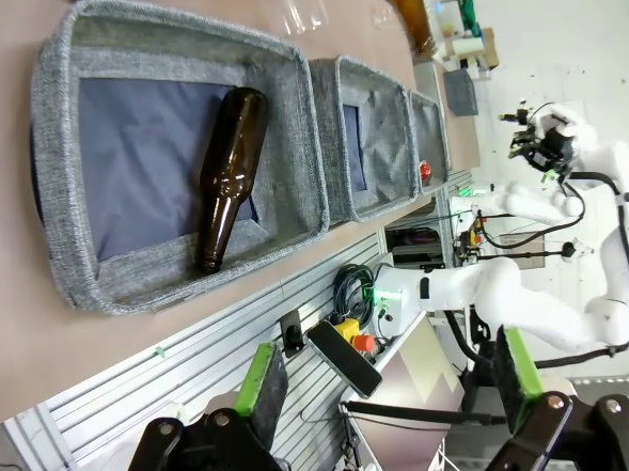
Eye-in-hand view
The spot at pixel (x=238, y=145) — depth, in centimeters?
36.7cm

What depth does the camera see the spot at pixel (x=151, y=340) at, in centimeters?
33.0cm

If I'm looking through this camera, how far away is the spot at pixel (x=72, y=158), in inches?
7.9in

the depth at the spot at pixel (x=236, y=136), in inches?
14.4in

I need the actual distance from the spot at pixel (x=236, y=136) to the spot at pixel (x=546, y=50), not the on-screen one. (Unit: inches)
132.3in

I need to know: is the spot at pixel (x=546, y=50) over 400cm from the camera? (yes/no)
No

